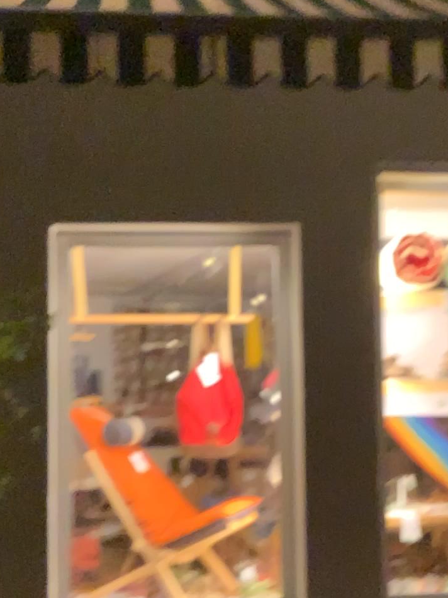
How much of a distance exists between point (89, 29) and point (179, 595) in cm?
261

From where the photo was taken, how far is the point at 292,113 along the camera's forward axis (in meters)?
4.45

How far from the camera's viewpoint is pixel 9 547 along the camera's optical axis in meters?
4.23

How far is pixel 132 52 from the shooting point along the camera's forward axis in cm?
315

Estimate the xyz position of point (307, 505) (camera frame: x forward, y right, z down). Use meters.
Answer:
(4.54, 0.37, 0.92)

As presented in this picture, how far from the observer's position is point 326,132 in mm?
4462

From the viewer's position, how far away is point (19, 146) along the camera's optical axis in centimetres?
434

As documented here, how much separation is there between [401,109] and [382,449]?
1499 mm

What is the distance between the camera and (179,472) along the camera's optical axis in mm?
4790

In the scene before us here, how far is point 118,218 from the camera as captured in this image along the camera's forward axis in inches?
172

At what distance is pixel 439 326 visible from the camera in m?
4.94

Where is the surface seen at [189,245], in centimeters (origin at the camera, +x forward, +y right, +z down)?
(441, -15, -23)

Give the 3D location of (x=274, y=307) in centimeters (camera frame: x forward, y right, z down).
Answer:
(445, 22, 4)

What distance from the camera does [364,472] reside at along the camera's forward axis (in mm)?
4446
